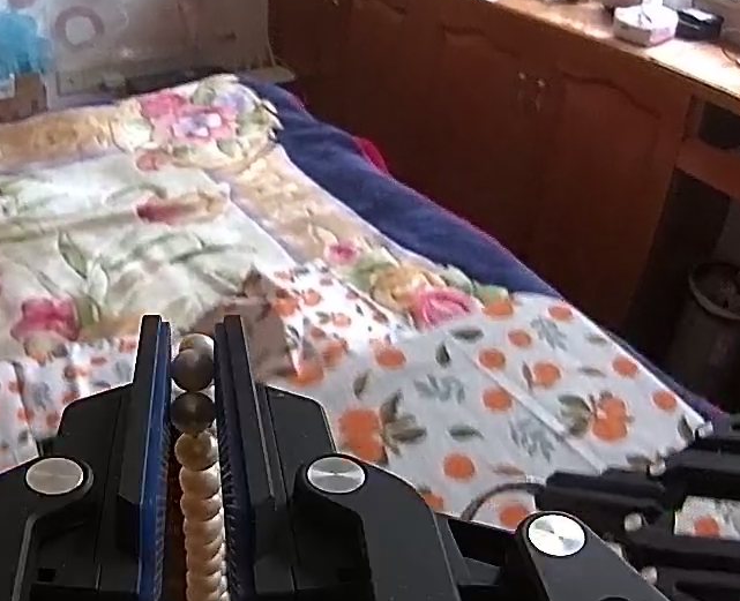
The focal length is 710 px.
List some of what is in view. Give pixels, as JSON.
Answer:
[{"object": "pearl necklace", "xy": [209, 565]}]

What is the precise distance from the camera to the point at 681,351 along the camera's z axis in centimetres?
161.0

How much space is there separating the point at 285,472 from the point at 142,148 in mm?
1326

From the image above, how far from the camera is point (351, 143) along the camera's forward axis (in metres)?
1.394

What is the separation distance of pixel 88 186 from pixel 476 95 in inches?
37.78

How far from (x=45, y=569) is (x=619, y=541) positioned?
0.232 m

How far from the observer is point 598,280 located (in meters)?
1.566

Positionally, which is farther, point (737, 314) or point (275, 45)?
point (275, 45)

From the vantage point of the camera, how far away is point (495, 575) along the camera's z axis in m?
0.081

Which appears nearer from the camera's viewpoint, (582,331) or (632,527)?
(632,527)

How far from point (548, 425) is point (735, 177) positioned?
1.004 m

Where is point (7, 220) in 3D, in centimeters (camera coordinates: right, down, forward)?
(-58.8, -11.8, 104.8)

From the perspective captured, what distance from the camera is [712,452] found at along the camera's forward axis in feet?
0.874

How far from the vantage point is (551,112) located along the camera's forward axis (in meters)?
1.513

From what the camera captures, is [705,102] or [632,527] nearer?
[632,527]

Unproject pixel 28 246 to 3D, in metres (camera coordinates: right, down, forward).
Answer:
(-0.522, -0.073, 1.003)

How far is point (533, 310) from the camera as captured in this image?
0.554 meters

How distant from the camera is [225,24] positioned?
214.0 cm
